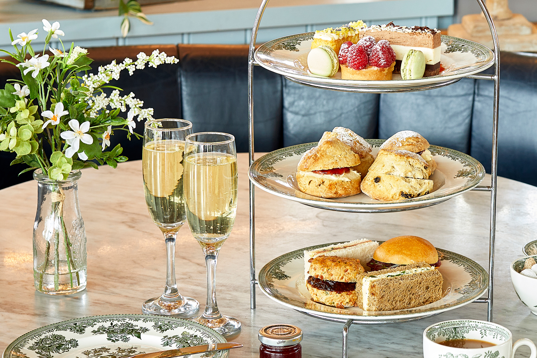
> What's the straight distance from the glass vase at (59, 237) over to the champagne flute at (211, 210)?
0.23 metres
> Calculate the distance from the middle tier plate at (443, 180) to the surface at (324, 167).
0.14 metres
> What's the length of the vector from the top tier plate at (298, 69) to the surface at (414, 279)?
0.25 metres
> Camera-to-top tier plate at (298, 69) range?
1.43 metres
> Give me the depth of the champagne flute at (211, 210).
1.45 metres
